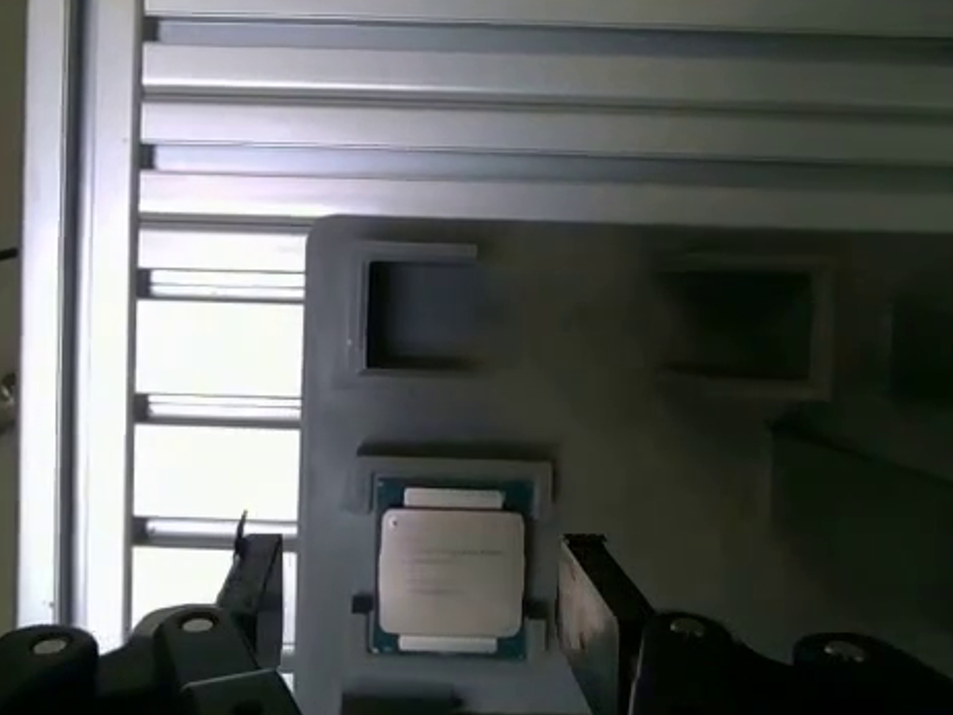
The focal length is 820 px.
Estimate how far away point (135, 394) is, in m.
0.260
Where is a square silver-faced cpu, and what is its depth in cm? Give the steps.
Location: (450, 565)
Edges: (378, 580), (524, 580)
Size in the image = 524 − 378 = 146 px
Physical size ≈ 4.3 cm
Depth = focal length × physical size ÷ size in the image = 820 × 4.3 ÷ 146 = 24.2 cm
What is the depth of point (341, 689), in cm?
25.2
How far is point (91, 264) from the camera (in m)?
0.259
